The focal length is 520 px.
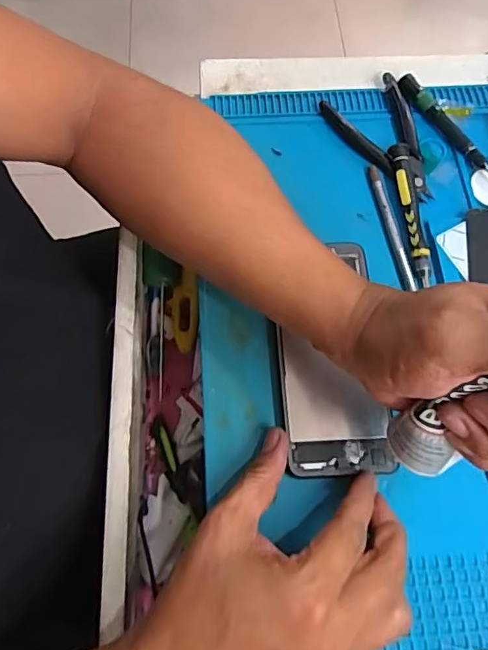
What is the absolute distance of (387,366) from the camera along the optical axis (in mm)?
260

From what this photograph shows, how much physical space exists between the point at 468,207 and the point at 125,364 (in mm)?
301

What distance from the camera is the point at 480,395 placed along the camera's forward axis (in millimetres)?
265

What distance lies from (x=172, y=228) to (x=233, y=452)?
0.157 meters

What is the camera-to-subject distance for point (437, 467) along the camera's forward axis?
311 millimetres

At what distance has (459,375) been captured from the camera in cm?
24.0

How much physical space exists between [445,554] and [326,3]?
1.661 metres

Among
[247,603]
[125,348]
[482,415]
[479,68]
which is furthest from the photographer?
[479,68]

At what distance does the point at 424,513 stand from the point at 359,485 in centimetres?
5.6

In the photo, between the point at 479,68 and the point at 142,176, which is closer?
the point at 142,176

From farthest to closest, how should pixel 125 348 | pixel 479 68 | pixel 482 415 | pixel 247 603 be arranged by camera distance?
pixel 479 68
pixel 125 348
pixel 247 603
pixel 482 415

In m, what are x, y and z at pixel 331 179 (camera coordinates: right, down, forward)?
(0.074, -0.127, 0.430)

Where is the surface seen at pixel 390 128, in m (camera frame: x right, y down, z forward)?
(0.130, -0.178, 0.441)

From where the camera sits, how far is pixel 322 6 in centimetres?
153.0

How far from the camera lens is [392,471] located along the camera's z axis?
0.369 m

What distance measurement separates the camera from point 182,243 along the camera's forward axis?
31.7 cm

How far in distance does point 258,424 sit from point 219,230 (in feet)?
0.473

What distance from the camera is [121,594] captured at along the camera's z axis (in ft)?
1.229

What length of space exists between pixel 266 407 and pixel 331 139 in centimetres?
23.3

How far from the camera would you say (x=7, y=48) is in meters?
0.266

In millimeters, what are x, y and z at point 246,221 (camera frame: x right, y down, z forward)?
(1, -64, 301)

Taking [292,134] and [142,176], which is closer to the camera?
[142,176]

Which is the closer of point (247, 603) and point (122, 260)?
point (247, 603)
